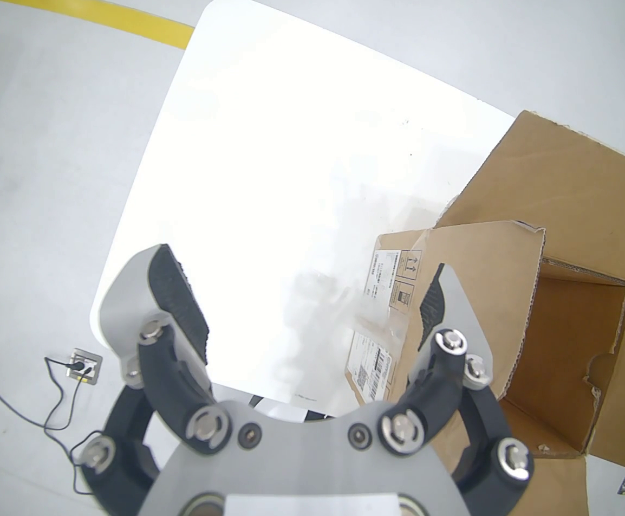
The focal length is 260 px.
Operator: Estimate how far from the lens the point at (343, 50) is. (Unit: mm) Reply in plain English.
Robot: The depth of the point at (343, 50) is 406 mm.
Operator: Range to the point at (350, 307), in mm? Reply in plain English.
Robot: The point at (350, 307) lies at roughly 427 mm from the camera.
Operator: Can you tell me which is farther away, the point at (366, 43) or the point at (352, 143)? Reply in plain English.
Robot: Between the point at (366, 43) and the point at (352, 143), the greater distance from the camera belongs to the point at (366, 43).
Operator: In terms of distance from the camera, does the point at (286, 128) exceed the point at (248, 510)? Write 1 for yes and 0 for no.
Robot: 1
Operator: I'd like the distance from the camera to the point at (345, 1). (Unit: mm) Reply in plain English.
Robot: From the viewpoint of this photo, the point at (345, 1) is 993 mm away.
